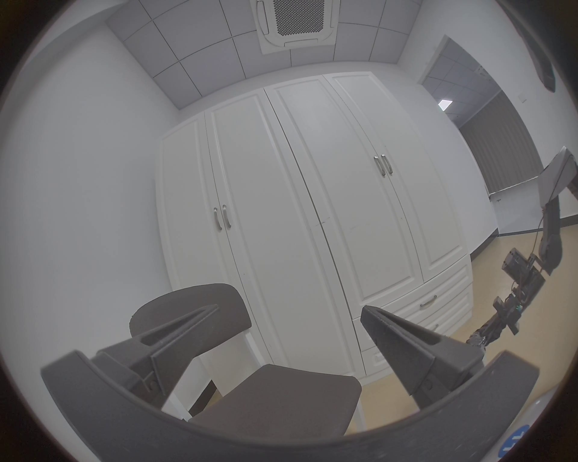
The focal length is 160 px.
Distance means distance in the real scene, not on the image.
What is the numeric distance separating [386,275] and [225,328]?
667mm

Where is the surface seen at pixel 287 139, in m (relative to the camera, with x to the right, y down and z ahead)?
(-0.006, -0.448, 0.690)

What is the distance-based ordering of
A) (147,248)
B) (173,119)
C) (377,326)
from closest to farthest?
(377,326)
(147,248)
(173,119)

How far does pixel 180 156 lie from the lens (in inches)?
28.80

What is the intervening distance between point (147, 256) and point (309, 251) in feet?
3.045

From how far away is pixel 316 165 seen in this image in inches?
26.29

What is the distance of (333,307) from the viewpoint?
0.604 m

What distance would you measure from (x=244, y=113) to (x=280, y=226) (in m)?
0.680

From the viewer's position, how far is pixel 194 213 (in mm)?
686

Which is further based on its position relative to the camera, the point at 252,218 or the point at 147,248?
the point at 147,248

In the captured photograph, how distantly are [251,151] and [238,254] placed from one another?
0.492m

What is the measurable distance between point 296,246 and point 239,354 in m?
0.586

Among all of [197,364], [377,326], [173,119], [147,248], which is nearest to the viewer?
[377,326]

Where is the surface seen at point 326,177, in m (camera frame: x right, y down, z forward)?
(0.165, -0.242, 0.660)

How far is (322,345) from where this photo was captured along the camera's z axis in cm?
58.8

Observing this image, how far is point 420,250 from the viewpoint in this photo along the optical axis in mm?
599

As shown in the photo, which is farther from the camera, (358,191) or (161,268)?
(161,268)

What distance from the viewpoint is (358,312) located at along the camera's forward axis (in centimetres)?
59.3

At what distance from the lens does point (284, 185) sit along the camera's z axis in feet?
2.190

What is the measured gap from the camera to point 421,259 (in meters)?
0.595

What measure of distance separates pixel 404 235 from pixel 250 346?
2.622 feet

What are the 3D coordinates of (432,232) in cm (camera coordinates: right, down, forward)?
(71.0, 0.5, 60.1)

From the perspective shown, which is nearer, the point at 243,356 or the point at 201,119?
the point at 243,356
